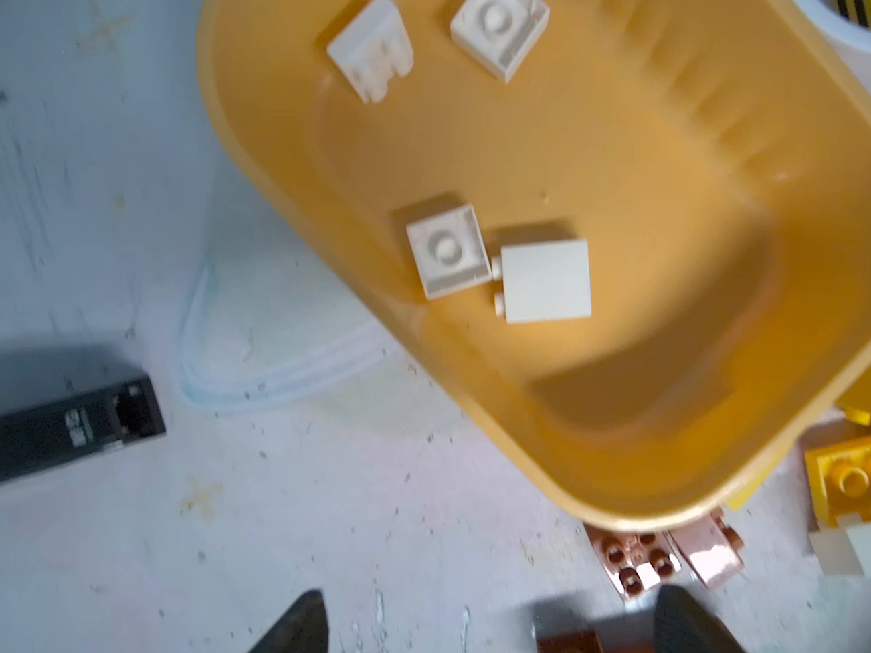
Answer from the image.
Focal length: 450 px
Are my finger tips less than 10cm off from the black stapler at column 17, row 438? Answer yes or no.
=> no
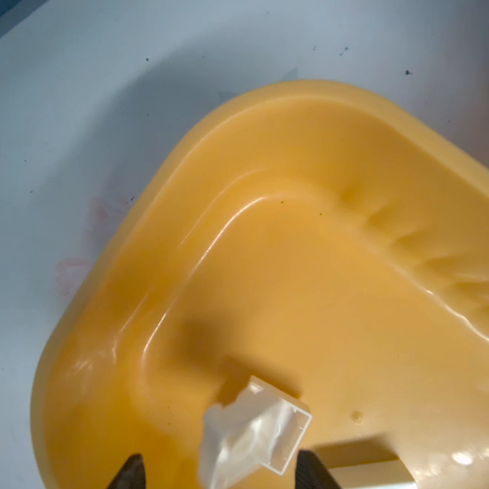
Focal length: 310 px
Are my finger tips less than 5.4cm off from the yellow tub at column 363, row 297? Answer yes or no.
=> no
